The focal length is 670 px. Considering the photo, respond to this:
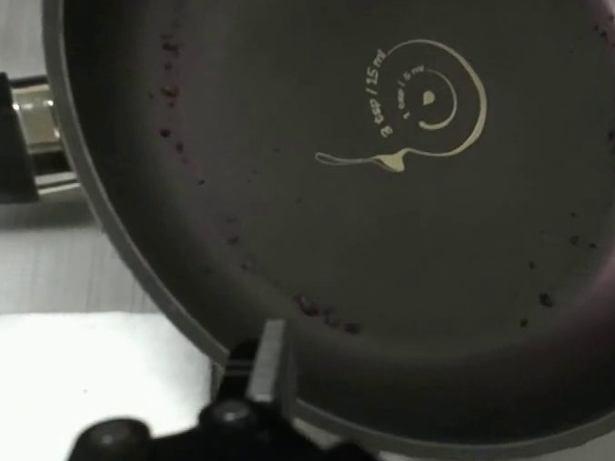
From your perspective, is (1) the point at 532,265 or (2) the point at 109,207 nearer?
(2) the point at 109,207

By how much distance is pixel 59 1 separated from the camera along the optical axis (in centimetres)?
22.5

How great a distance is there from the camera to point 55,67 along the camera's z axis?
22.0 centimetres

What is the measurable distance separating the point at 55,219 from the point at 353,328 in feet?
0.422

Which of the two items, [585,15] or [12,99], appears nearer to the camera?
[12,99]

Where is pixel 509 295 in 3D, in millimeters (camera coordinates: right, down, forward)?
(95, 31, 308)

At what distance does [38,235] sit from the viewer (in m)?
0.267

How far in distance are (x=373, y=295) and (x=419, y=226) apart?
0.039 m

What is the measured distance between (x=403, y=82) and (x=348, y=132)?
0.038 m

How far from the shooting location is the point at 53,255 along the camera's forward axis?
0.267 metres

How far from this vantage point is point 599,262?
314 mm

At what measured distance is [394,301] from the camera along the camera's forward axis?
294 millimetres

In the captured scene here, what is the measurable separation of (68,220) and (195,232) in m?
0.049

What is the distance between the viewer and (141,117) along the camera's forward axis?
0.897ft

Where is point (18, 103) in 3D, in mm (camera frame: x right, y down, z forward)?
(-91, -40, 221)

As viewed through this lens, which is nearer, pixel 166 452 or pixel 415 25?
pixel 166 452

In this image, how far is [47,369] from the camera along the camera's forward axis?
0.257m

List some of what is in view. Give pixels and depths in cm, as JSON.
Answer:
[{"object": "pan", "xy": [423, 230], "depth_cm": 30.3}]
